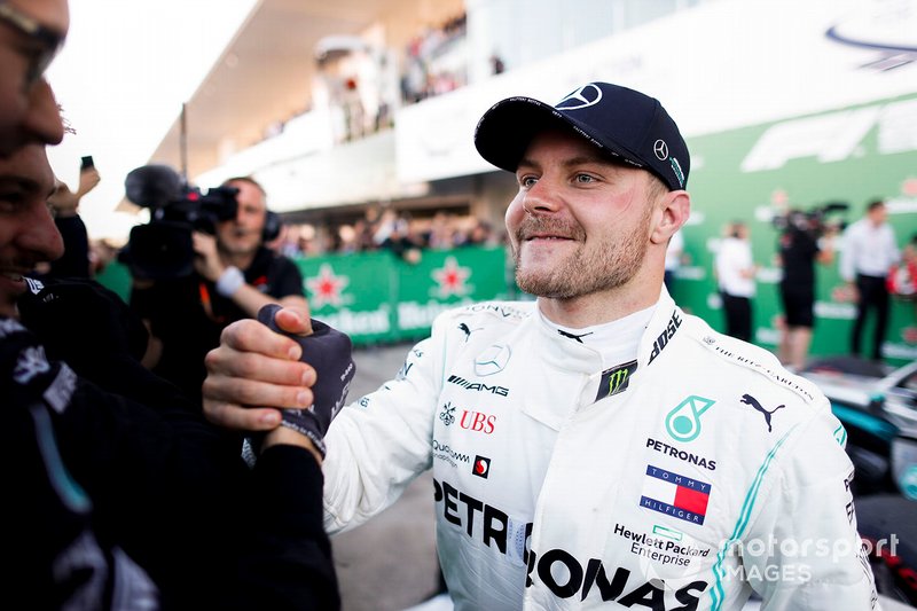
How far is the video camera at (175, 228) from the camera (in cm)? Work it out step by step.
Endpoints: (125, 192), (238, 192)
True size ≈ 28.1 cm
Size in the image = 238 - 125 = 113 px
Focal length ≈ 570 px
Depth = focal length · true size / size in the image = 570 · 28.1 / 113 = 141.7 cm
